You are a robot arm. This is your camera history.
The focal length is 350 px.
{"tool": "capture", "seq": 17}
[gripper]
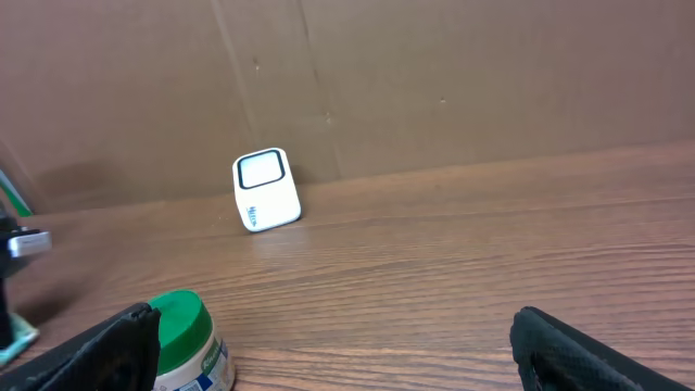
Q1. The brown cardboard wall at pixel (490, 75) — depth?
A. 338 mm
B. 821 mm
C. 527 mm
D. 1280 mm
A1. C

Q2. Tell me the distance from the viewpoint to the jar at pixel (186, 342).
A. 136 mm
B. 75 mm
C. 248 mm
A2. C

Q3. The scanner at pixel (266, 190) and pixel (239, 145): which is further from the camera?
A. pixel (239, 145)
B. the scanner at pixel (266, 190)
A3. A

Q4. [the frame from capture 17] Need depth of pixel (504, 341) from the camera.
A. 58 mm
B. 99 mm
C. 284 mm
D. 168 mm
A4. C

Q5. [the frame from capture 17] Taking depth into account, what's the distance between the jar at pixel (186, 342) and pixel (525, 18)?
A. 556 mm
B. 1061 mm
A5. A

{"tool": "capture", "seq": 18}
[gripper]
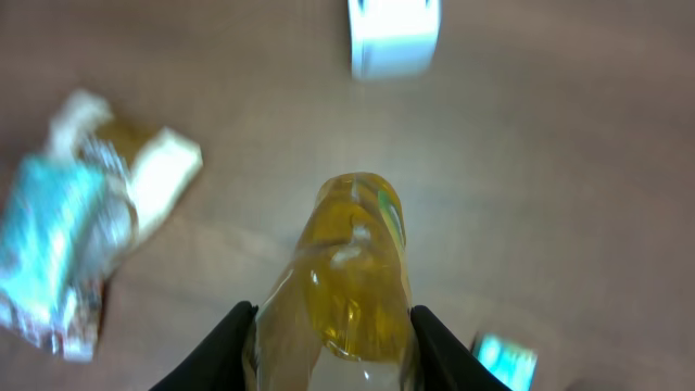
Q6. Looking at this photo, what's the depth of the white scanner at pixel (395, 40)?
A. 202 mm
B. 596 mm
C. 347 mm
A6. C

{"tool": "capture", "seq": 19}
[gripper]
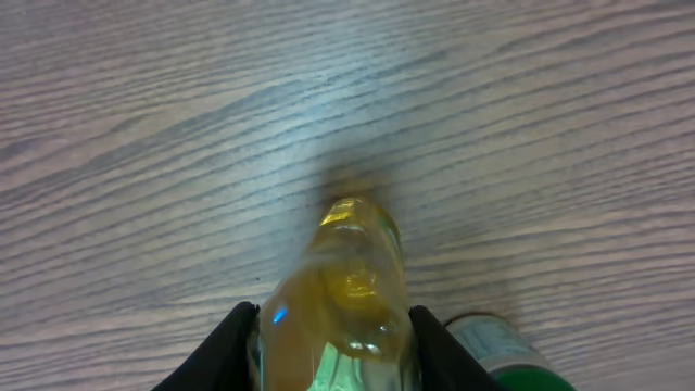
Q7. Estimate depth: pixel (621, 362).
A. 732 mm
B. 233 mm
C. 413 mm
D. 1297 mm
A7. B

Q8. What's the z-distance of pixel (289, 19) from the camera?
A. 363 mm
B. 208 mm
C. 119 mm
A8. B

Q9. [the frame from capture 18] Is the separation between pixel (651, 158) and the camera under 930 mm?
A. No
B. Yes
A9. B

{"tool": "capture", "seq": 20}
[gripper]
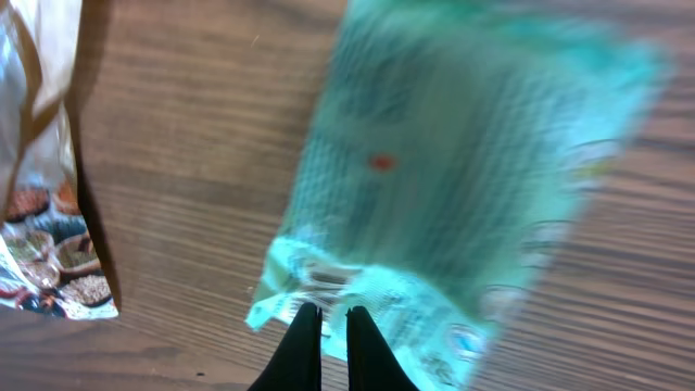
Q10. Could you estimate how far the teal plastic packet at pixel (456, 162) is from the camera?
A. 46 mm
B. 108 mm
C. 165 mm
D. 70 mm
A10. B

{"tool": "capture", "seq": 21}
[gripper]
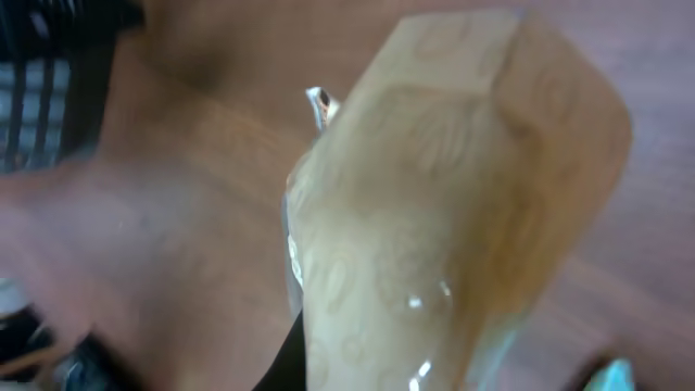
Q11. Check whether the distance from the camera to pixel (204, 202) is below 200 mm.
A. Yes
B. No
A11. B

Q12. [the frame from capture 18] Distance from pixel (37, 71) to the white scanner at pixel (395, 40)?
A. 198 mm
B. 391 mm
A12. B

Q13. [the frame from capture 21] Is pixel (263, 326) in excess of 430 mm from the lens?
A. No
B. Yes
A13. A

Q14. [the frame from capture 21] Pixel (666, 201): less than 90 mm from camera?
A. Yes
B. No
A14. B

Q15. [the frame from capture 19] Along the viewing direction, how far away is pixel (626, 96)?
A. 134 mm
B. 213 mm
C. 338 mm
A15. B

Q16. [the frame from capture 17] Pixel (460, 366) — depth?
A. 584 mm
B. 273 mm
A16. B

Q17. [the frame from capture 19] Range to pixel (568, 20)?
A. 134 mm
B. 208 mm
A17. B

